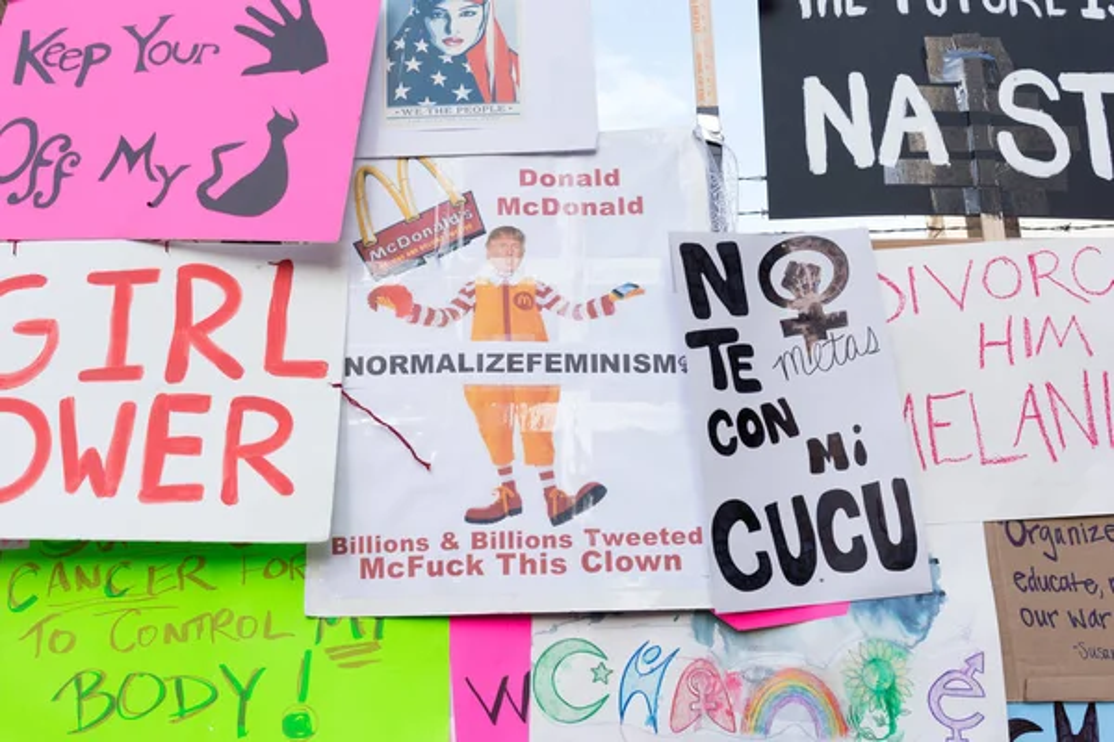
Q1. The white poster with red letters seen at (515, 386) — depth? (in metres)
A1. 1.43 m

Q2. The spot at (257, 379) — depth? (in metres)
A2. 1.41 m

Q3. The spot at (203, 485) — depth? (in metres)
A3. 1.38 m

